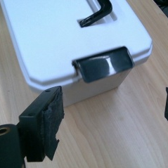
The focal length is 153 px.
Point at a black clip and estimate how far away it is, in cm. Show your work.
Pixel: (103, 64)
Opposite edges: (80, 72), (130, 57)
Size in pixels = √((130 - 80)² + (72 - 57)²) = 52 px
Physical size ≈ 6.8 cm
Distance from the camera = focal length × physical size / size in pixels = 153 × 6.8 / 52 = 20.0 cm
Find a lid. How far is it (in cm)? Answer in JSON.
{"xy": [53, 34], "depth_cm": 20.2}
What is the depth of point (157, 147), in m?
0.300
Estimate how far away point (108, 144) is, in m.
0.287
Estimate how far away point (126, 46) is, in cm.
21.5
